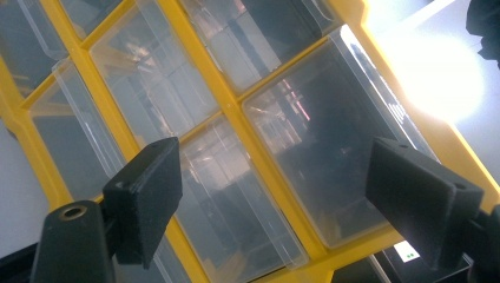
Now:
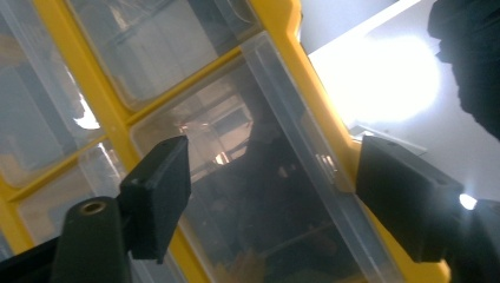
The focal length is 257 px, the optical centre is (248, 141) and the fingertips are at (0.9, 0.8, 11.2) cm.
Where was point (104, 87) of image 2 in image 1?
[221, 77]
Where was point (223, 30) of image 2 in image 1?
[306, 30]
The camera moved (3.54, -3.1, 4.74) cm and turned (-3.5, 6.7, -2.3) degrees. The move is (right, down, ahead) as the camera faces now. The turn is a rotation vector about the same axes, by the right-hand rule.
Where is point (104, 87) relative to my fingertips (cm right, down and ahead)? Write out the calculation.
Match in image 1: (221, 77)
Lens distortion: small
With the camera's turn undone = (221, 77) rotated by (3.5, -6.7, 2.3) degrees = (192, 57)
Parallax in x = 192 − 104 = 88 px
Pixels from centre = 192 − 248 = -56 px
Depth = (focal length × move right − pixels from centre × move ahead) ÷ parallax = (257 × 3.54 − (-56) × 4.74) ÷ 88 = (909.78 − (-265.44)) ÷ 88 = 1175.22 ÷ 88 = 13.4 cm
Right of the camera = (x − centre x) × depth ÷ focal length = (104 − 248) × 13.4 ÷ 257 = -7.5 cm
Down from the camera = (y − centre y) × depth ÷ focal length = (87 − 141) × 13.4 ÷ 257 = -2.8 cm
Offset = (right, down, depth) − fingertips = (-7.5, -2.8, 13.4) − (0.9, 0.8, 11.2) = (-8.4, -3.6, 2.2) cm
Between the fingers? no
